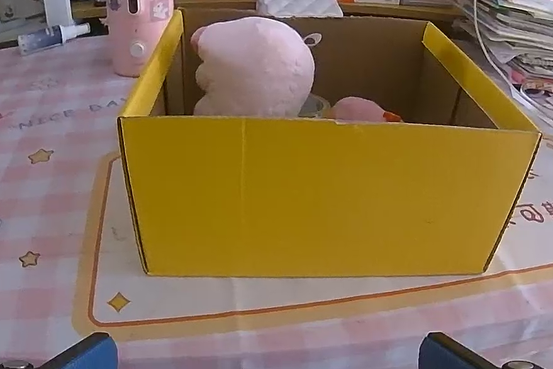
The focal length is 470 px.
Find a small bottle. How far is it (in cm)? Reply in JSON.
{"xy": [53, 35], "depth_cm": 63.5}
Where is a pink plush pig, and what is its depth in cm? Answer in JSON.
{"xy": [256, 69], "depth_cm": 29.4}
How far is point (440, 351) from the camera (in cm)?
11.5
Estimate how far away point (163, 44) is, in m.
0.322
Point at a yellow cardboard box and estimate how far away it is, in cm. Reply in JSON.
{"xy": [420, 194], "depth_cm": 26.4}
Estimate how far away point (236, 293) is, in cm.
29.8
